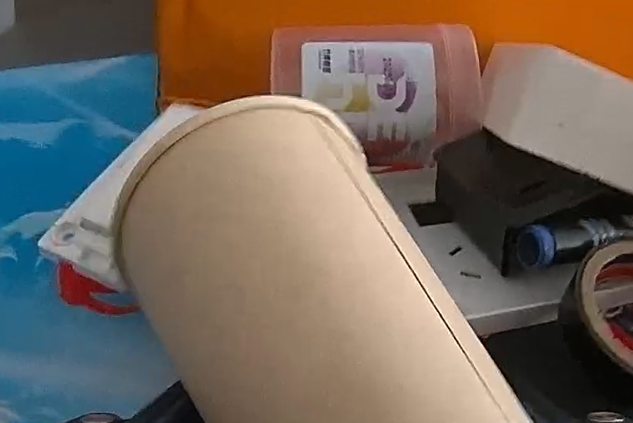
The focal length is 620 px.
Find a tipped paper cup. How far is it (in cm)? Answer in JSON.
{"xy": [304, 294], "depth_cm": 11.0}
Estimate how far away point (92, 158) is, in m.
0.266
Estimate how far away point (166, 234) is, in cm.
12.1
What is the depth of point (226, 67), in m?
0.270
